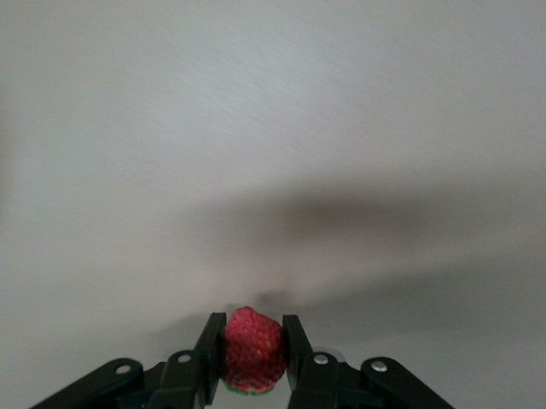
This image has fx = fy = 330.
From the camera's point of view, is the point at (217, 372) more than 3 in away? yes
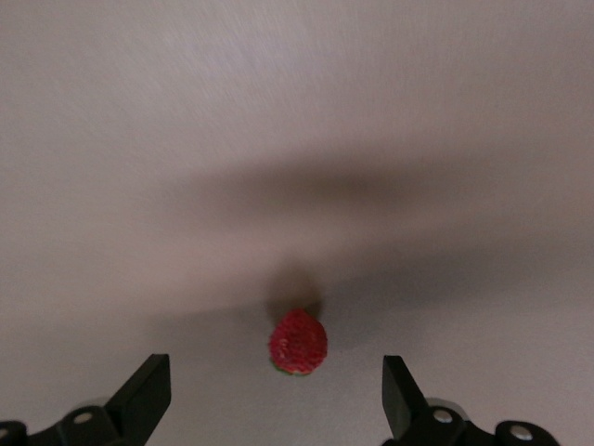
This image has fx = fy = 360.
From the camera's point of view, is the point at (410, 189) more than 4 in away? yes
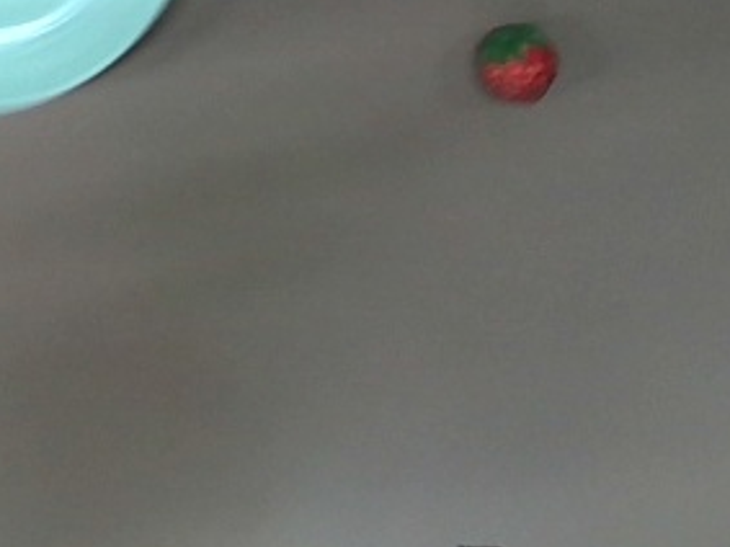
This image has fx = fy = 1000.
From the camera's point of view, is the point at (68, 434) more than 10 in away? yes
